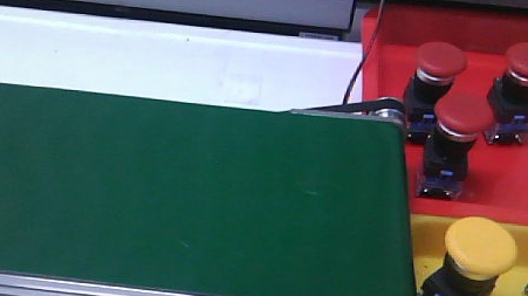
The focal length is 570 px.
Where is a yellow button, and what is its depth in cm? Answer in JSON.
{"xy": [480, 247], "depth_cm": 31.0}
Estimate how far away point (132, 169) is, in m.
0.351
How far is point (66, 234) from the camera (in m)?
0.318
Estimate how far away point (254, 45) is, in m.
0.556
